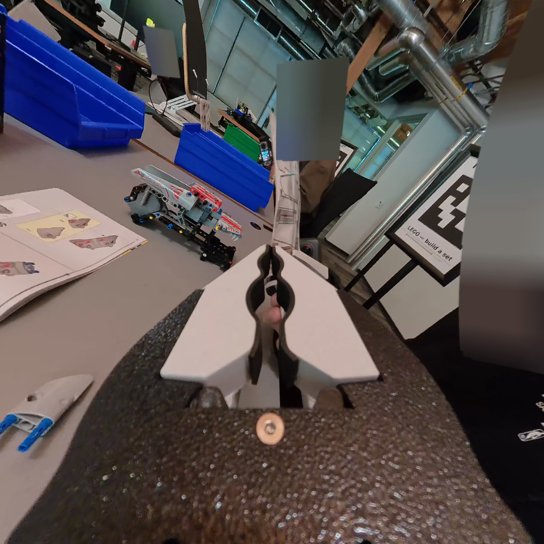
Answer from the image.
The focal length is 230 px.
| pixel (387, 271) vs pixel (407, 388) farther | pixel (387, 271) |
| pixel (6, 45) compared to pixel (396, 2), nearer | pixel (6, 45) |
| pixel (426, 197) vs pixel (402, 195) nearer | pixel (426, 197) |
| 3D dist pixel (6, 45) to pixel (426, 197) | 0.91 meters |
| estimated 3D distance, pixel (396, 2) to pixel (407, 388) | 4.09 meters |
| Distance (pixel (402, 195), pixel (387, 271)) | 1.42 meters |
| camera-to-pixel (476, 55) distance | 2.41 meters |
